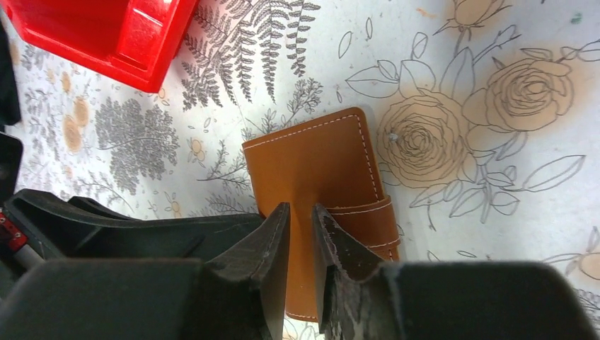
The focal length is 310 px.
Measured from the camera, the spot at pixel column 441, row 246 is 13.8 cm away.
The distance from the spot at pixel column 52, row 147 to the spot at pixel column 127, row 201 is 17.0 cm.
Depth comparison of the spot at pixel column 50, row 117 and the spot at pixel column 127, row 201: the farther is the spot at pixel column 50, row 117.
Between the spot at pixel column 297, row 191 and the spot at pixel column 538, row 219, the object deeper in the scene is the spot at pixel column 297, row 191.
